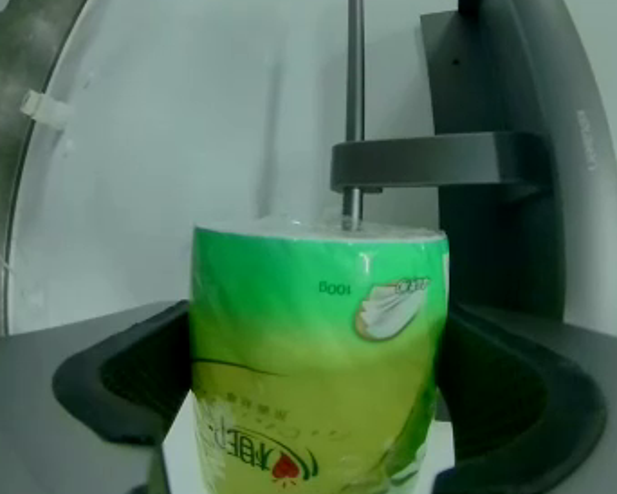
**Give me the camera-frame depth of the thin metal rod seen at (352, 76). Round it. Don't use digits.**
Ten centimetres

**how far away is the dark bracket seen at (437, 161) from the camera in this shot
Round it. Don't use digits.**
Eight centimetres

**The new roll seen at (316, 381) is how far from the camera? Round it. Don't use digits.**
Six centimetres

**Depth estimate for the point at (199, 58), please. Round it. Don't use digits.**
Twenty-four centimetres

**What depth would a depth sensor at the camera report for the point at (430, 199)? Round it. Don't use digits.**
Sixteen centimetres

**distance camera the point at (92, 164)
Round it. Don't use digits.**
Thirty-three centimetres

